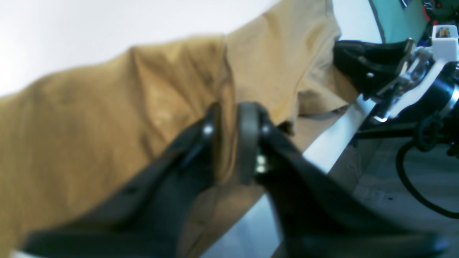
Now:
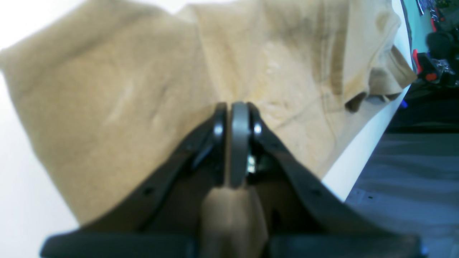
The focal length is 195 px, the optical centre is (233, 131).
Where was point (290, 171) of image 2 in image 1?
on the gripper
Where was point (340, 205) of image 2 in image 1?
on the gripper
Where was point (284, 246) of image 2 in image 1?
on the gripper
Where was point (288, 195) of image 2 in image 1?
on the gripper
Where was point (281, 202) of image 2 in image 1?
on the gripper
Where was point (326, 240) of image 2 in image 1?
on the gripper
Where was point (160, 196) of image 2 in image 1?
on the gripper
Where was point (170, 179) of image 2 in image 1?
on the gripper
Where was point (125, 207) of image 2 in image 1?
on the gripper
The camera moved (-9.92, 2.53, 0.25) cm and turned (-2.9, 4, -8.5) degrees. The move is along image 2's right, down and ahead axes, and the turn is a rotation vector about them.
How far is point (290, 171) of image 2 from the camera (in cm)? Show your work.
Match in image 1: it moves with the camera, so can't triangulate
Depth ≈ 7.0 cm
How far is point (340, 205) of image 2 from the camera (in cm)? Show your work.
Match in image 1: it moves with the camera, so can't triangulate
Depth ≈ 5.7 cm
